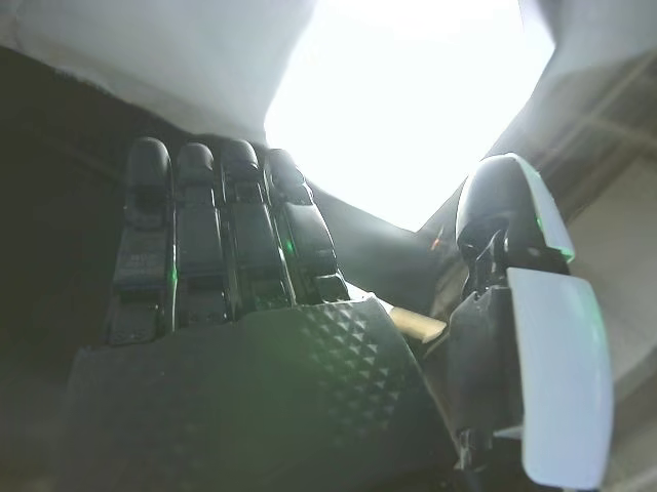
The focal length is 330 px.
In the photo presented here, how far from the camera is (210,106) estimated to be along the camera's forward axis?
557 mm

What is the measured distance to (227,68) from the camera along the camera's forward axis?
52.4 centimetres

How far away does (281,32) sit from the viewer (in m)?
0.514

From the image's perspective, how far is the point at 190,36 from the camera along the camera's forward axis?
1.583ft

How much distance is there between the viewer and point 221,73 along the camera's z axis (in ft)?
1.729

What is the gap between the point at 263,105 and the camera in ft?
1.895

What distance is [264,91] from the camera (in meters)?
0.565

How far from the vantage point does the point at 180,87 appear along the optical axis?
0.530 meters

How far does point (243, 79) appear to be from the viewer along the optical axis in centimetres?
54.2
